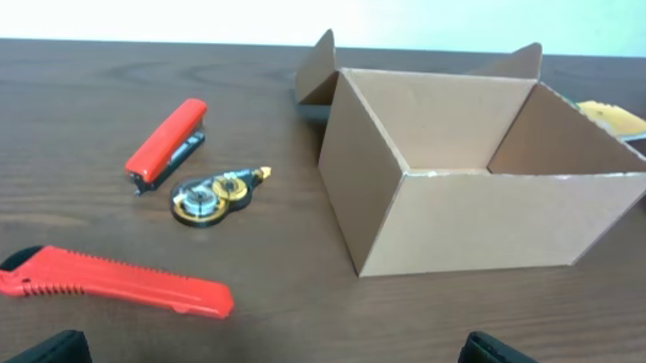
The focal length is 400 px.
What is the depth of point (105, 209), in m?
0.312
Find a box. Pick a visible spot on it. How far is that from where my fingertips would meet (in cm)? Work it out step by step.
Where the fingertips would meet: pixel (267, 354), depth ≈ 9.5 cm
Box: pixel (480, 180), depth ≈ 23.7 cm
Ahead = object depth − fingertip depth = 23.7 − 9.5 = 14.2 cm
Right of the fingertips ≈ 12.6 cm
Down from the fingertips ≈ -5.3 cm
Straight-line distance = √(ahead² + right² + down²) = √(14.2² + 12.6² + (-5.3)²) = 19.7 cm
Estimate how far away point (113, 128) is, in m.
0.394
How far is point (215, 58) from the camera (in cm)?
53.9
